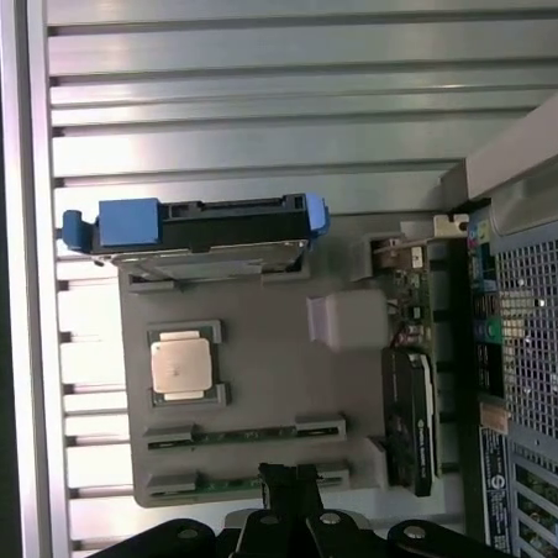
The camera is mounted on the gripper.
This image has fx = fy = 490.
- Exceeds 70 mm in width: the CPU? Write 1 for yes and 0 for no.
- 0
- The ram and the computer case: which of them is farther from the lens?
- Comparing the ram with the computer case, the object at greater depth is the ram.
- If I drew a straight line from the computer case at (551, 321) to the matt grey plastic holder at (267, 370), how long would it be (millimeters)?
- The vector from the computer case to the matt grey plastic holder has a length of 191 mm.
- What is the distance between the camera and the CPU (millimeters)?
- From where the picture was taken, the CPU is about 353 mm away.
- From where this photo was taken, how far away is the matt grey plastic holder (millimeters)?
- The image puts the matt grey plastic holder at a depth of 367 mm.
